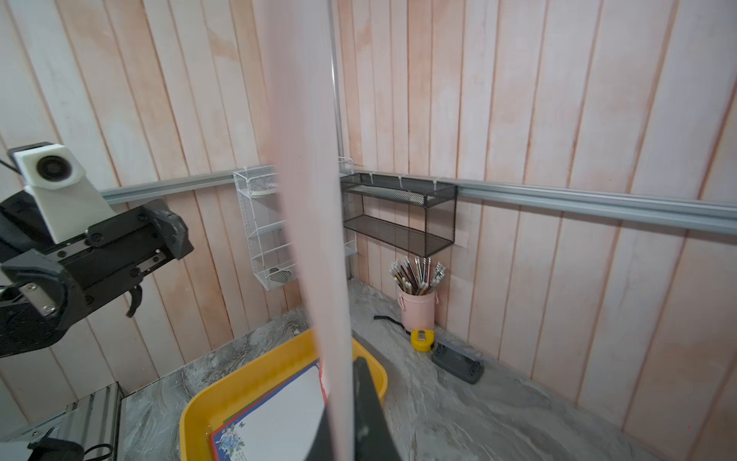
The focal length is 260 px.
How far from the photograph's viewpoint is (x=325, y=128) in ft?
0.19

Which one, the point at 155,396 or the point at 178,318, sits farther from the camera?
the point at 178,318

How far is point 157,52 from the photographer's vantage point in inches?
22.45

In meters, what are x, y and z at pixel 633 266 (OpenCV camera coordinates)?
(0.446, 0.058, 0.410)

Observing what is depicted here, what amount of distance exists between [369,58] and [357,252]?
1.901ft

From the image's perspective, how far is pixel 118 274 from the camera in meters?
0.25

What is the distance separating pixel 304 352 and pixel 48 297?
0.48m

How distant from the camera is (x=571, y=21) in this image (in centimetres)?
39.7

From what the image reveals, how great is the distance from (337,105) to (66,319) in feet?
2.56

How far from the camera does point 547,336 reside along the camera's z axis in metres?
0.53

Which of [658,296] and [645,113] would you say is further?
[658,296]

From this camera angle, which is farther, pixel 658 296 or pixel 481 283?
pixel 481 283

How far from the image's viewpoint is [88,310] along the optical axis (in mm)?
227

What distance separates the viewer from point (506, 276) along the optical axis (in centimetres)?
57.8

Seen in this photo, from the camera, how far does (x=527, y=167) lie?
495 millimetres

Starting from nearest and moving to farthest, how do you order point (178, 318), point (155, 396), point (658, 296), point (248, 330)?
1. point (658, 296)
2. point (155, 396)
3. point (178, 318)
4. point (248, 330)

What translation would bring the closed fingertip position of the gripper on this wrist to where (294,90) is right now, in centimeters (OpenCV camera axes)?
(-1.3, -7.7, -4.2)

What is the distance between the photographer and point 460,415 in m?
0.49

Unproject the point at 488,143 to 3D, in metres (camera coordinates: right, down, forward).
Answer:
(0.277, -0.161, 0.530)

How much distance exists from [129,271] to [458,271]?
642 millimetres

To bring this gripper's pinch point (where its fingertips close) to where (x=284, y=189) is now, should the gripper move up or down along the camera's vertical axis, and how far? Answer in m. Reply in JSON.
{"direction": "up", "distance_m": 0.059}

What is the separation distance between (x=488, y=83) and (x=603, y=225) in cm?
31.0

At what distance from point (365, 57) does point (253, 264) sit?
2.082 feet

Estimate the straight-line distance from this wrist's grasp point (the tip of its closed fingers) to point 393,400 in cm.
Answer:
53.0

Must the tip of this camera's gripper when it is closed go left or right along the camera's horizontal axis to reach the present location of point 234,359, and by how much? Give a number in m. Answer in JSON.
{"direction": "left", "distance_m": 0.307}

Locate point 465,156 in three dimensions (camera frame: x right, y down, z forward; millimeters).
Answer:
(247, -146, 572)

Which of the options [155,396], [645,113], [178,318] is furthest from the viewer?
[178,318]
